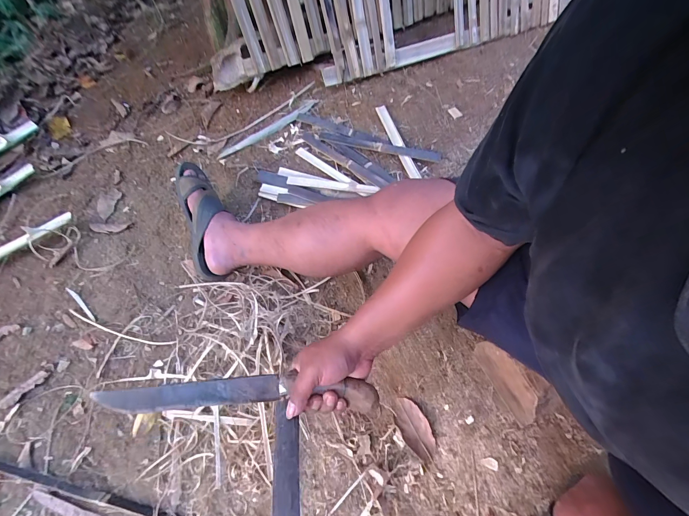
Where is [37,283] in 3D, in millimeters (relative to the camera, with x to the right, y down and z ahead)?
(-711, 59, 741)

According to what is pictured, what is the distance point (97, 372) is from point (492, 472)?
0.76 metres

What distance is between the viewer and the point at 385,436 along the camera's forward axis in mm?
558

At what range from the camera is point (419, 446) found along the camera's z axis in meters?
0.54

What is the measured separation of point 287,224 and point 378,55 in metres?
0.67

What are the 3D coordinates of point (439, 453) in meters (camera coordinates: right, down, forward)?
(0.160, 0.329, 0.541)

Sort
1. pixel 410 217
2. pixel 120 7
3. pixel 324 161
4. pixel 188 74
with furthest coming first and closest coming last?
pixel 120 7, pixel 188 74, pixel 324 161, pixel 410 217

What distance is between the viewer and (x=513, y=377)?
49.1 cm

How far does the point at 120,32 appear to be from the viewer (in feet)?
4.42

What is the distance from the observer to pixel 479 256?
0.37m

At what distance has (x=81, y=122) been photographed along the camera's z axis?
107.5 centimetres

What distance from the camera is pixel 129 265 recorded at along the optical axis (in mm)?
751

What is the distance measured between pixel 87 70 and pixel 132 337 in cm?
123.3

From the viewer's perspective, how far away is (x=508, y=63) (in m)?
0.97

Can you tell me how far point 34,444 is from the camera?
1.942 feet

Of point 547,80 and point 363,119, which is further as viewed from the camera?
point 363,119

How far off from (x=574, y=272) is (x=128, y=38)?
5.780 feet

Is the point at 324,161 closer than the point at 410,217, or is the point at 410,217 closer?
the point at 410,217

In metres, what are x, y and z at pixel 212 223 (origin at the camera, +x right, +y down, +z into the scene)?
(-0.273, -0.071, 0.663)

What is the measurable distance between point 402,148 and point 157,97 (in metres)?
0.87

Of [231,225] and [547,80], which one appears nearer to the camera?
[547,80]

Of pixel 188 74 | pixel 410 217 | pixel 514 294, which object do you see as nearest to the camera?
pixel 514 294

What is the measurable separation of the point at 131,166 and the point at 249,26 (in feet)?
1.64
